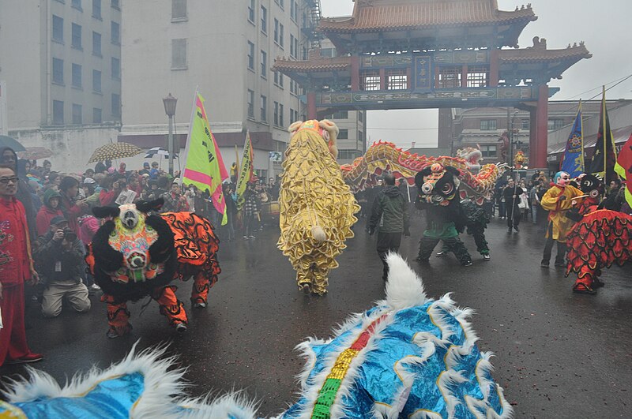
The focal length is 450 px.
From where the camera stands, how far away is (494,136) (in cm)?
4922

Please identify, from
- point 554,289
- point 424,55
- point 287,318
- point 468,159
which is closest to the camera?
point 287,318

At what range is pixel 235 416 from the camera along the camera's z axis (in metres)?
1.15

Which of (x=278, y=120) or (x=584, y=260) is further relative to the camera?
(x=278, y=120)

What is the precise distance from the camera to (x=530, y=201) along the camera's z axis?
54.5 feet

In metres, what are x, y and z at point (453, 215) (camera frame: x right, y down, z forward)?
(2.50, 0.12, 8.30)

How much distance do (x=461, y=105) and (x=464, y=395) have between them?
21498 millimetres

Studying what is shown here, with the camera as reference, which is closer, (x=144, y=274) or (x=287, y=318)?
(x=144, y=274)

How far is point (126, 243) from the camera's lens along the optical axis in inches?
160

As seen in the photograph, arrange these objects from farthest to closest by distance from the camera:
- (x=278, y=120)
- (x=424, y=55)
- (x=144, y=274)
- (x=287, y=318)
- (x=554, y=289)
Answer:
(x=278, y=120) > (x=424, y=55) > (x=554, y=289) > (x=287, y=318) > (x=144, y=274)

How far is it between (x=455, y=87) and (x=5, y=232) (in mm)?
20577

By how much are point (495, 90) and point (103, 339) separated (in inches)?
810

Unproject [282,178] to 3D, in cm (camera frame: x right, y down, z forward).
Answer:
(-47, -43, 640)

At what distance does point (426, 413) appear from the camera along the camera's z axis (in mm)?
1602

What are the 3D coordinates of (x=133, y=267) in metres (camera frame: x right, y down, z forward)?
(-1.64, 0.52, 4.08)

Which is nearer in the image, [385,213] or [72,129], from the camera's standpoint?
[385,213]

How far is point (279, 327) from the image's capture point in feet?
15.7

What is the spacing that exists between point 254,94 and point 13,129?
12.5 meters

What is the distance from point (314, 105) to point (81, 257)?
713 inches

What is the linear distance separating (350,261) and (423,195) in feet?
6.11

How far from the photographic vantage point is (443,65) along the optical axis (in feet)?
70.3

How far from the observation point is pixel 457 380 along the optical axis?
186cm

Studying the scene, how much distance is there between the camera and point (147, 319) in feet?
16.9
